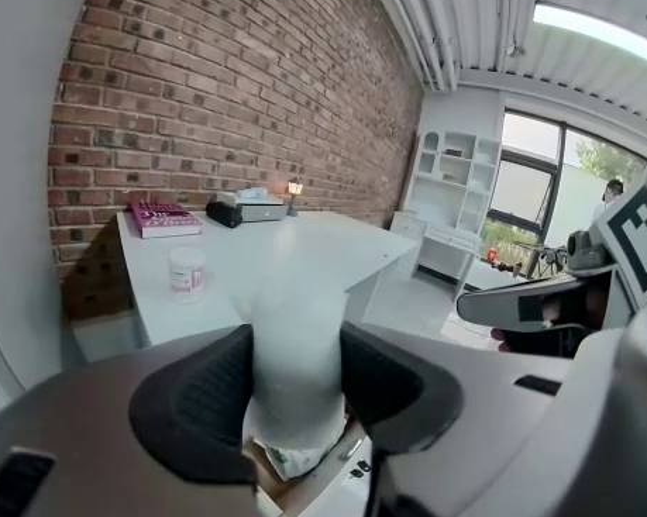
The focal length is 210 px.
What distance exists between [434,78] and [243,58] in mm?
2726

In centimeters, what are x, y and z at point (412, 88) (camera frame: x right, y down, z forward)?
(111.8, -195.5, 197.6)

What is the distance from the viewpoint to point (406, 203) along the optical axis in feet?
9.111

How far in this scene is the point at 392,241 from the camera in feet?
3.279

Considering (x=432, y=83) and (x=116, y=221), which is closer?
(x=116, y=221)

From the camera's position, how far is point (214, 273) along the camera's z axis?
372 millimetres

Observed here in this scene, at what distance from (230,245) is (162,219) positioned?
0.200m

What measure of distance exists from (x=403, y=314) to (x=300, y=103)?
1792 mm

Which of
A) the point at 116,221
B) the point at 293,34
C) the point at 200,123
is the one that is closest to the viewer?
the point at 116,221

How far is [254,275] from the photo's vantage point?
0.410m

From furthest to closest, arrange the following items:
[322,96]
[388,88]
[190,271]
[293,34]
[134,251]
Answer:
[388,88] → [322,96] → [293,34] → [134,251] → [190,271]

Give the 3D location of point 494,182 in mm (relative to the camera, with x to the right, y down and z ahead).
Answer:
(2052, -820, 2117)

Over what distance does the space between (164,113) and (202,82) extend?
0.564 ft

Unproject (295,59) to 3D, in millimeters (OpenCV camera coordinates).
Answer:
(-105, -899, 715)

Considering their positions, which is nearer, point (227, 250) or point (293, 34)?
point (227, 250)

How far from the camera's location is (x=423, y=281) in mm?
2724

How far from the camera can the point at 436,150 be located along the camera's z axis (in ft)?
7.796

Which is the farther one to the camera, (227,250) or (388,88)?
(388,88)

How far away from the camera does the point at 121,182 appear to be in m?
0.442

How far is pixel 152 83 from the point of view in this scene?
374 mm

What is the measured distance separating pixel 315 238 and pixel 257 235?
21.2cm

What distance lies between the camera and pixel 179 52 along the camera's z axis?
0.378 meters

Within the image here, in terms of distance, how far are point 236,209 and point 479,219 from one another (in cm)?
278.9
